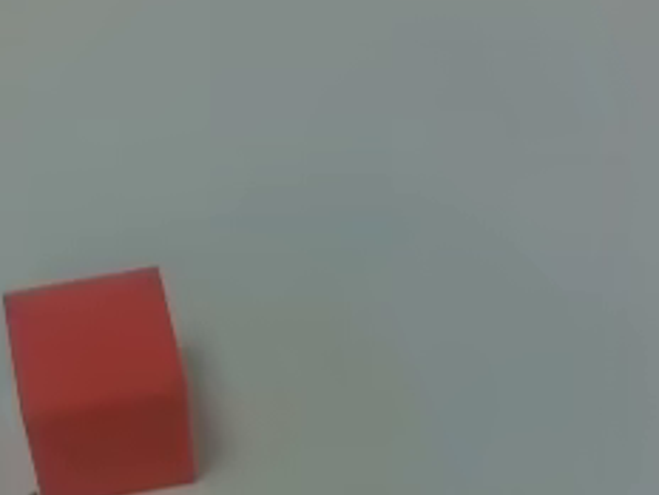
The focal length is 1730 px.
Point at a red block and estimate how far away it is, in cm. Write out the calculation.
Location: (95, 385)
Edges: (83, 281), (123, 493)
Size in pixels = sqrt((123 - 83)^2 + (493 - 281)^2) = 216 px
Physical size: about 5.6 cm
Depth = focal length * physical size / size in pixels = 1730 * 5.6 / 216 = 44.9 cm
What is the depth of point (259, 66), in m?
0.56
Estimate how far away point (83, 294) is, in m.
0.44
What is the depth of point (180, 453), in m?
0.44
